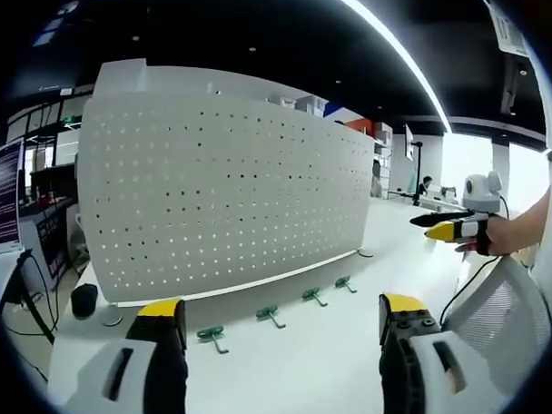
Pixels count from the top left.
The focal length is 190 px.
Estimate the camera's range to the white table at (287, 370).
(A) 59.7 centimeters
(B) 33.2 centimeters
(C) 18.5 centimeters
C
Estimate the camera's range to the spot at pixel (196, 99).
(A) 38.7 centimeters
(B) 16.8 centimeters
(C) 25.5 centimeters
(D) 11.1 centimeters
C
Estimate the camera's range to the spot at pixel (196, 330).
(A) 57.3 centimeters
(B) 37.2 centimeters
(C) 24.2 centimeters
C
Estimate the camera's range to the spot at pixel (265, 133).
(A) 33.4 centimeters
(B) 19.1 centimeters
A
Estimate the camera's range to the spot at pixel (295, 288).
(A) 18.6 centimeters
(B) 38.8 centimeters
B
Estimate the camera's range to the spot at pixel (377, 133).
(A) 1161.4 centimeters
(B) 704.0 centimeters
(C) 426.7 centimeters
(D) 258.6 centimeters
C
